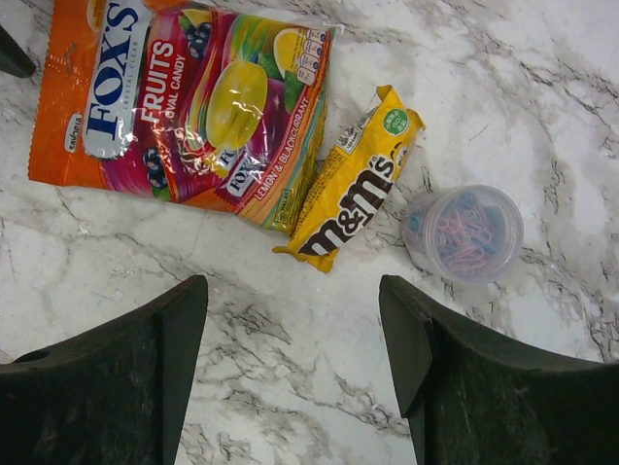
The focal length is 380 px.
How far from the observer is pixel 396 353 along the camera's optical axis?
0.12 meters

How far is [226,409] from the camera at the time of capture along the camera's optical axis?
0.26 m

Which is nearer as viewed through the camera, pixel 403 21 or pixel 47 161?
pixel 47 161

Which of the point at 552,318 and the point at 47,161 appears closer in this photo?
the point at 47,161

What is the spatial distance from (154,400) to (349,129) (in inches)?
7.33

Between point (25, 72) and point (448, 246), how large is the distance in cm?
24.7

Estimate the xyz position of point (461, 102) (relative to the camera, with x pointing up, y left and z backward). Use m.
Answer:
(0.093, -0.109, -0.273)

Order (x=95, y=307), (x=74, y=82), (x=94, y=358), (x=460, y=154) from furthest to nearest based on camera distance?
(x=460, y=154) → (x=95, y=307) → (x=74, y=82) → (x=94, y=358)

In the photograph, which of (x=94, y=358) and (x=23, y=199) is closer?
(x=94, y=358)

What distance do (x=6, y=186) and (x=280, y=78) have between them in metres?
0.18

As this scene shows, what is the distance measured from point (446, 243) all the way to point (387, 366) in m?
0.10

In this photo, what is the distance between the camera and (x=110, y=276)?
24.8 cm

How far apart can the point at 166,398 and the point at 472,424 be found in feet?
0.25

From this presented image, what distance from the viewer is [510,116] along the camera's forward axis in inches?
10.96

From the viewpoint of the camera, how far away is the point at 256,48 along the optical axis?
0.724 ft

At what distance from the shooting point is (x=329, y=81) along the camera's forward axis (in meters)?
0.26

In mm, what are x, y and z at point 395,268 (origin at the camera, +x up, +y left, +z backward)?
(-26, -61, -273)

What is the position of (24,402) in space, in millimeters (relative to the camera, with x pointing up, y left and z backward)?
(-23, 39, -52)

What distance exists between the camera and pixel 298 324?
0.27 m

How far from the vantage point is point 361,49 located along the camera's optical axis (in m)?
0.26

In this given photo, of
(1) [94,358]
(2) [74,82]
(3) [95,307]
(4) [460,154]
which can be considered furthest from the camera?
(4) [460,154]

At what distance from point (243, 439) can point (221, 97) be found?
0.741 feet

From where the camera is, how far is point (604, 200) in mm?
291
